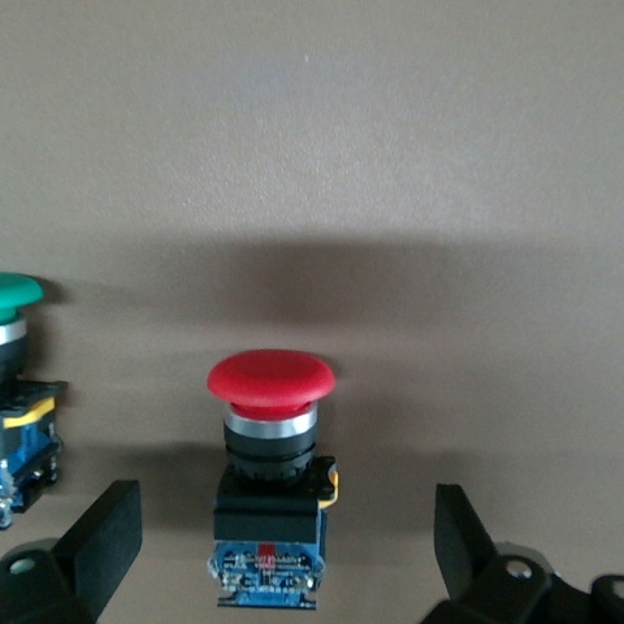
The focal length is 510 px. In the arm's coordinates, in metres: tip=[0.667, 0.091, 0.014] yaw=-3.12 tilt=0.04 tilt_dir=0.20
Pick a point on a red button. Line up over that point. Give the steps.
Red button: pixel (272, 429)
Spot straight below the gripper: (292, 497)
Offset right in the picture ≈ -0.003 m
Offset up in the picture ≈ 0.028 m
Picture right, in the arm's axes = (cos(yaw), sin(yaw)) = (cos(-3.12), sin(-3.12)) = (-1.000, -0.022)
Picture up, in the arm's axes = (-sin(yaw), cos(yaw)) = (0.022, -1.000)
Move = offset right × picture right + offset up × picture up = -0.003 × (-1.000, -0.022) + 0.028 × (0.022, -1.000) = (0.004, -0.028) m
Goal = tip + move = (0.667, 0.091) + (0.004, -0.028) = (0.671, 0.063) m
Distance to move = √(0.004² + (-0.028)²) = 0.028 m
Lined up already (within 0.02 m)? 0.028 ≥ 0.02, so no
